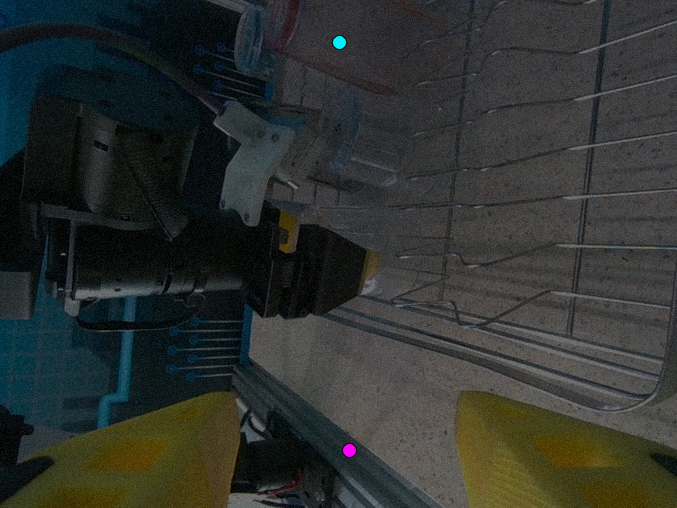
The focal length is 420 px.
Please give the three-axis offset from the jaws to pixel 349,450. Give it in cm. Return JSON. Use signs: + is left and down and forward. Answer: {"left_cm": -0.8, "down_cm": 34.2, "forward_cm": 26.5}
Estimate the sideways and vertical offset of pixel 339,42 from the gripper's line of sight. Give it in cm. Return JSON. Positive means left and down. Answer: {"left_cm": 0.4, "down_cm": -8.1}
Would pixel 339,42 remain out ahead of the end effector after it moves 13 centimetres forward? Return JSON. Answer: {"result": true}
